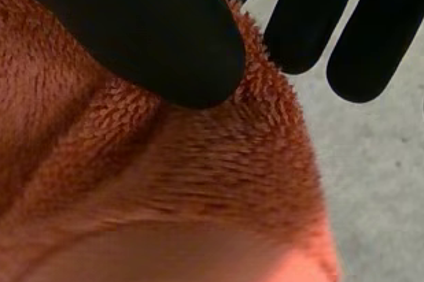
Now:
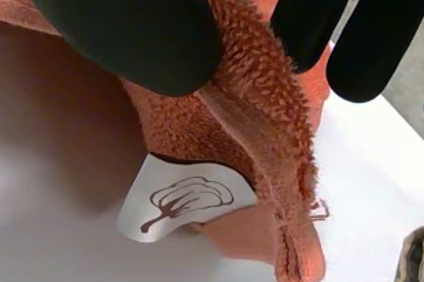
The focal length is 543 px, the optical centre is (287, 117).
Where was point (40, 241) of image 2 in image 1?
out of view
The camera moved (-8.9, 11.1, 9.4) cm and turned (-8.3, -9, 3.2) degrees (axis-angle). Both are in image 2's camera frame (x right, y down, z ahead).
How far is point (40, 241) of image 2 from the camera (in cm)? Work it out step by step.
In image 1: out of view, so can't triangulate
Estimated depth ≈ 16.2 cm
